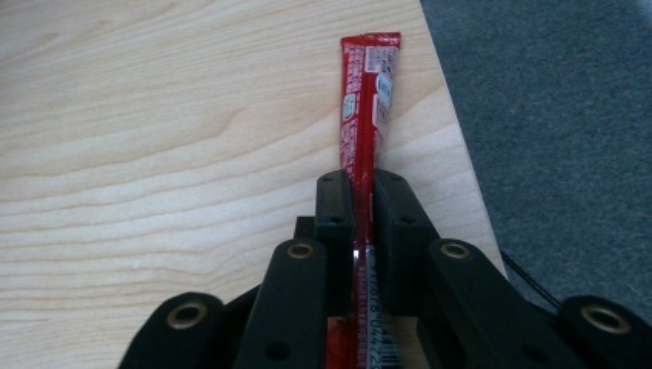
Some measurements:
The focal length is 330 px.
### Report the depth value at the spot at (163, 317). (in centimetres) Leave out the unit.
5.8

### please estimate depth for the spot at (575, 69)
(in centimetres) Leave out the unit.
88.9

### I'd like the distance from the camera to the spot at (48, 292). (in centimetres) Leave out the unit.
13.3

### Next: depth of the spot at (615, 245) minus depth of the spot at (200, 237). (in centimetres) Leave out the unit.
57.5

